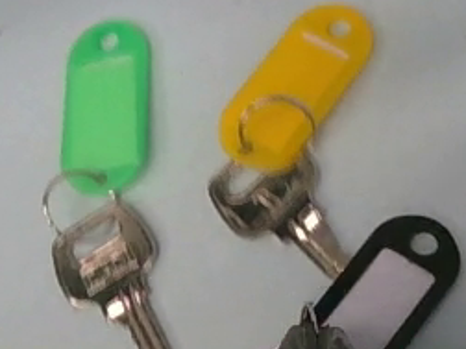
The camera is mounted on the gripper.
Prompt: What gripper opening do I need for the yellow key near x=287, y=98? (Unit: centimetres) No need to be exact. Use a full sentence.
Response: The yellow key near x=287, y=98 is approximately 2cm in width.

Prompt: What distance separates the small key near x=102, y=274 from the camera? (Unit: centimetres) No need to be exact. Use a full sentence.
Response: The small key near x=102, y=274 is at a depth of 17cm.

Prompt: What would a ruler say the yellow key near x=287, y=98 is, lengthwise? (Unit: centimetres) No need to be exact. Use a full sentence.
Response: The length of the yellow key near x=287, y=98 is about 5cm.

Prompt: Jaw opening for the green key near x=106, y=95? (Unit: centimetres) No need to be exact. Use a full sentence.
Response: The real width of the green key near x=106, y=95 is roughly 2cm.

